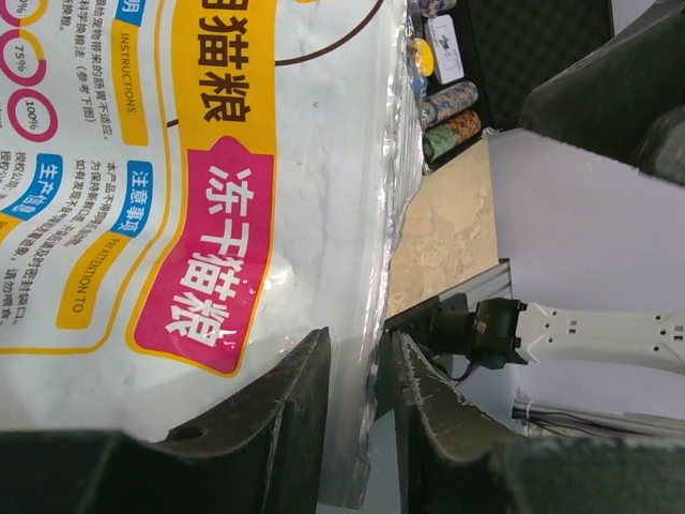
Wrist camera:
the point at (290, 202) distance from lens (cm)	14.9
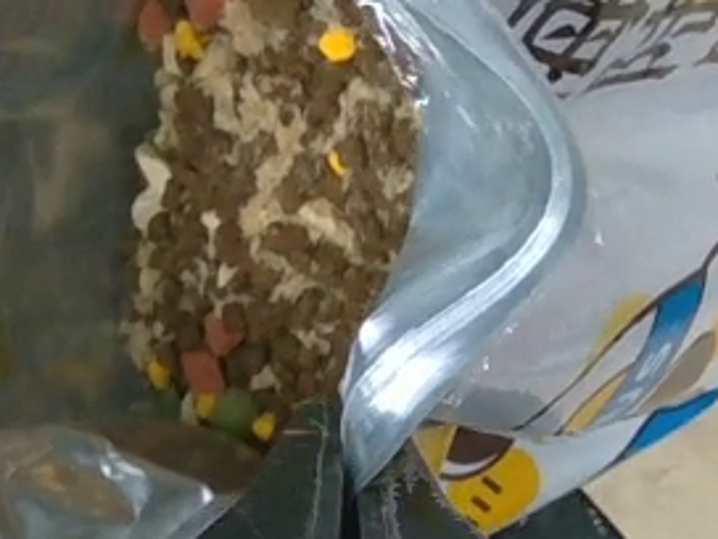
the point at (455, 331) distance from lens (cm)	11.7
